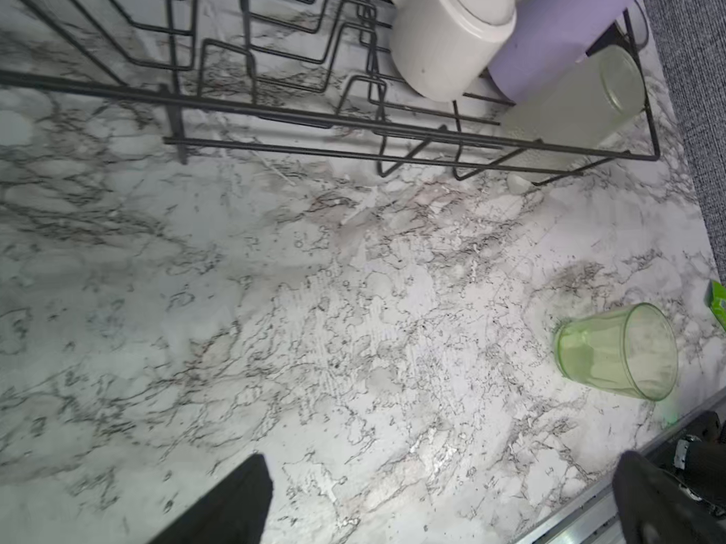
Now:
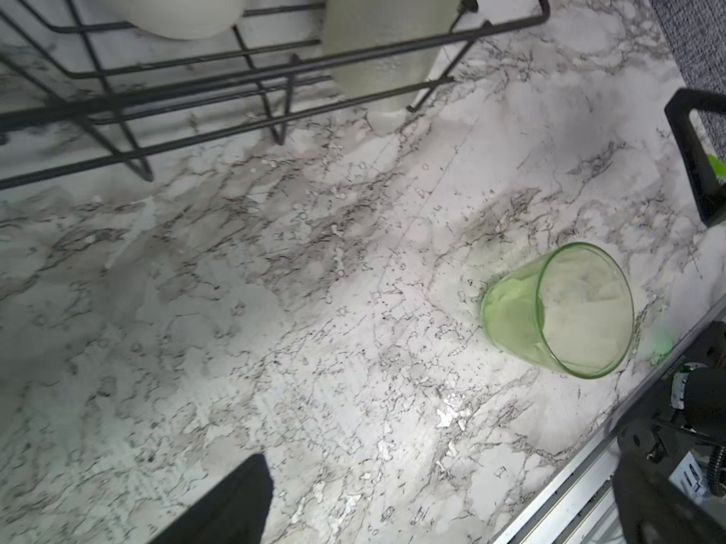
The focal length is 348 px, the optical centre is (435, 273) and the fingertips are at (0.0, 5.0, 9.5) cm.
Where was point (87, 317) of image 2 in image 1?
[324, 252]
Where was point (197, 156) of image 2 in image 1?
[406, 170]
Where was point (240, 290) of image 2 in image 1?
[413, 268]
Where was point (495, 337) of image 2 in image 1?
[563, 362]
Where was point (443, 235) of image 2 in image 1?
[539, 276]
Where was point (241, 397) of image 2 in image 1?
[398, 343]
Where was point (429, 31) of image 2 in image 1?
[582, 144]
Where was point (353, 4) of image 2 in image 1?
[539, 114]
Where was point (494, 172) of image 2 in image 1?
[577, 244]
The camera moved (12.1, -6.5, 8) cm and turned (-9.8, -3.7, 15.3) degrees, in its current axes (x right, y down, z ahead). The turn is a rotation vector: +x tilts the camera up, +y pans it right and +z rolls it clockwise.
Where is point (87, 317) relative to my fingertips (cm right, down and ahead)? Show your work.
In image 1: (324, 252)
Lens distortion: small
With the camera's turn undone = (324, 252) rotated by (9.8, 3.7, -15.3) degrees = (337, 220)
Shift in x = 337 - 87 = 250 px
Pixels from centre = 337 - 435 = -98 px
Depth = (focal length * move right - pixels from centre * move ahead) / shift = (348 * 12.1 - (-98) * 8) / 250 = (4210.8 - (-784)) / 250 = 4994.8 / 250 = 20.0 cm
Right of the camera: about -20.1 cm
Down from the camera: about 2.3 cm
From the fingertips = (right, down, depth) - fingertips = (-20.1, 2.3, 20.0) - (0.0, 5.0, 9.5) = (-20.1, -2.7, 10.5) cm
Is that point where the fingertips would close? no
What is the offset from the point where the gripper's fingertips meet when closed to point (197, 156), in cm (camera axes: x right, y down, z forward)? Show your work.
In image 1: (406, 170)
Lens distortion: small
With the camera's turn undone = (406, 170) rotated by (9.8, 3.7, -15.3) degrees = (391, 112)
Shift in x = 391 - 197 = 194 px
Pixels from centre = 391 - 435 = -44 px
Depth = (focal length * move right - pixels from centre * move ahead) / shift = (348 * 12.1 - (-44) * 8) / 194 = (4210.8 - (-352)) / 194 = 4562.8 / 194 = 23.5 cm
Right of the camera: about -16.1 cm
Down from the camera: about -7.5 cm
From the fingertips = (right, down, depth) - fingertips = (-16.1, -7.5, 23.5) - (0.0, 5.0, 9.5) = (-16.1, -12.5, 14.0) cm
Is that point where the fingertips would close? no
